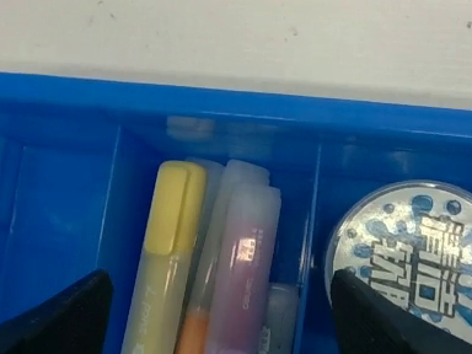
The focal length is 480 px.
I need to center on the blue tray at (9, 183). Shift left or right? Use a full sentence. Compared with the jaws, the blue tray is off to the left.
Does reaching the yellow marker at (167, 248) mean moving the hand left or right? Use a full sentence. With respect to the fingers, the yellow marker is located on the left.
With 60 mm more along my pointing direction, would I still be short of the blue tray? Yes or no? Yes.
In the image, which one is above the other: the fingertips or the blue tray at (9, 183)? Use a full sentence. The blue tray at (9, 183) appears above the fingertips in the image.
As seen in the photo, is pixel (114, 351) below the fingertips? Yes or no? Yes.
